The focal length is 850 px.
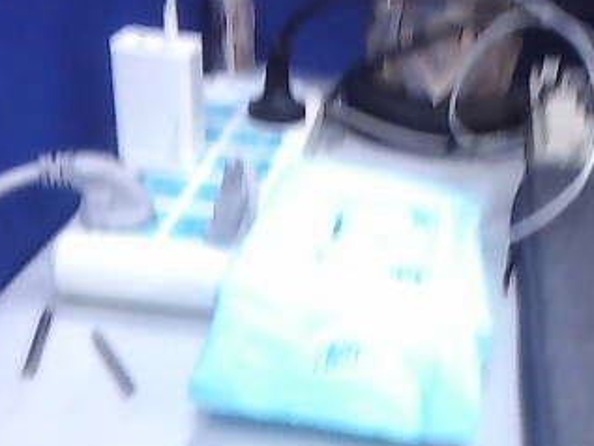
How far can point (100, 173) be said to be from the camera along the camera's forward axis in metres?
0.43

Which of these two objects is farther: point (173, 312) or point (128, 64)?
point (128, 64)

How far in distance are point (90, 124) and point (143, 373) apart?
7.65 inches

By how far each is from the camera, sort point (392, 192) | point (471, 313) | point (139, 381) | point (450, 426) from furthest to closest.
1. point (392, 192)
2. point (139, 381)
3. point (471, 313)
4. point (450, 426)

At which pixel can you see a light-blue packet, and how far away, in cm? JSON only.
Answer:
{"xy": [349, 321], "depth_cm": 34.1}

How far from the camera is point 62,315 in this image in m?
0.43

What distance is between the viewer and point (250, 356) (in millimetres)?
331

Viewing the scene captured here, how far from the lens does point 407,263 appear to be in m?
0.39

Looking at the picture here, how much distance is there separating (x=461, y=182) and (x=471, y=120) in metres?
0.06

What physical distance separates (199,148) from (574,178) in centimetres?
24.1

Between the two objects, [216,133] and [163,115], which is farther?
[216,133]

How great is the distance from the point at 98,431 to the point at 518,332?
0.671 feet

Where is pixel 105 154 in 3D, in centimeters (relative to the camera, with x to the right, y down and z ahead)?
(-11.5, -4.1, 54.6)

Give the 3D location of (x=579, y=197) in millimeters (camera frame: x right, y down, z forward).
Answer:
(179, -17, 526)

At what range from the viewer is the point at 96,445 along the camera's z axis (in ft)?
1.16

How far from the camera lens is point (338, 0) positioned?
0.71m

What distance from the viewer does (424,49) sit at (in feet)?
2.06

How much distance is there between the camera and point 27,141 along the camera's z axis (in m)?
0.46
